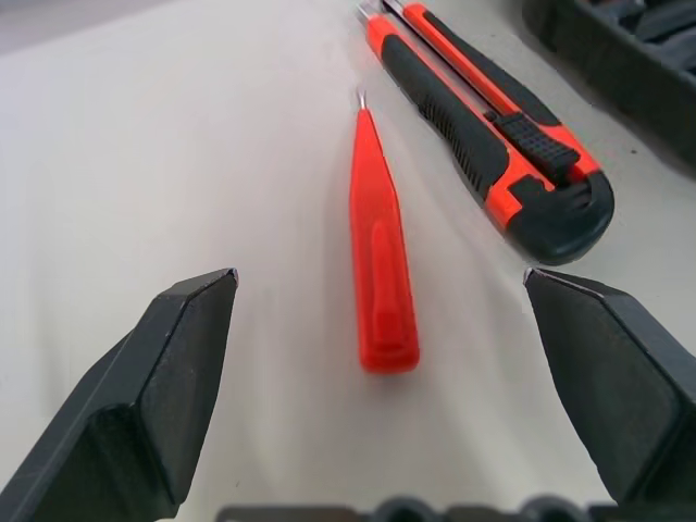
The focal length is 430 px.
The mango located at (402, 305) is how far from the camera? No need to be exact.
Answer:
I can't spot any mango.
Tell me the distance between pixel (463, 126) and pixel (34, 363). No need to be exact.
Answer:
16 cm.
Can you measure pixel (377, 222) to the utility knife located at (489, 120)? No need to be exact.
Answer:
6 cm.
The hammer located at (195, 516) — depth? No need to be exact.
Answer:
This photo doesn't show any hammer.
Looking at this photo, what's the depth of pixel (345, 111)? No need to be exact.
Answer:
17 cm.
